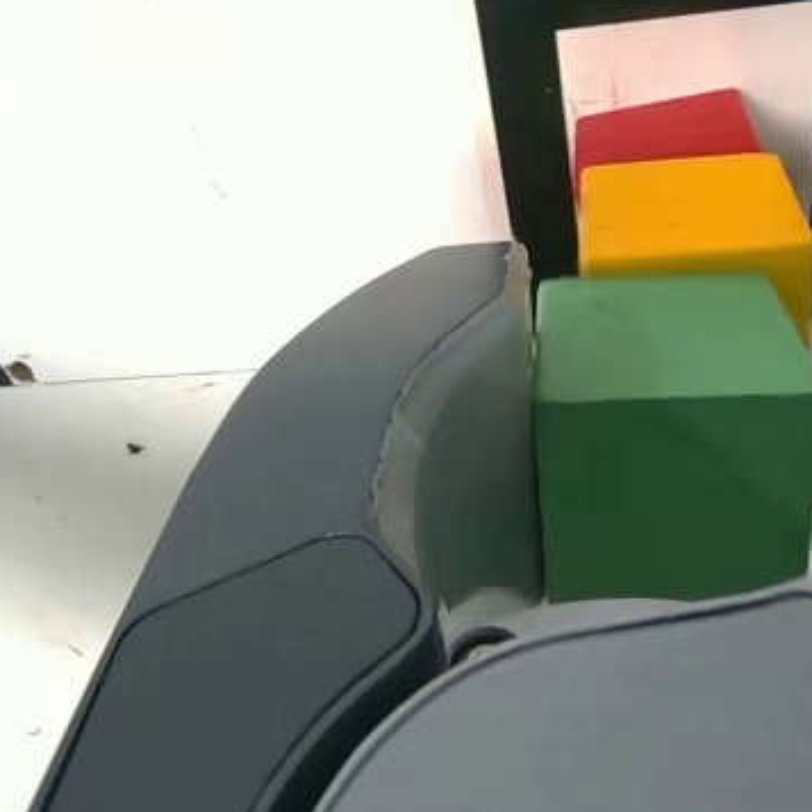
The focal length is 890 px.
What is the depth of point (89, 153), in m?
0.24
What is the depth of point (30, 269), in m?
0.26
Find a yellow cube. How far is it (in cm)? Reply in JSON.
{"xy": [694, 219], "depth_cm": 16.5}
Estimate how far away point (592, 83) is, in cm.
21.7
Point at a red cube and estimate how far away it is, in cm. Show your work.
Position in the image: (663, 133)
Edge pixels: (575, 155), (748, 116)
Span in the image = sqrt((748 - 575)^2 + (155 - 116)^2) = 177 px
Actual span: about 4.1 cm
Depth = focal length * actual span / span in the image = 890 * 4.1 / 177 = 20.6 cm
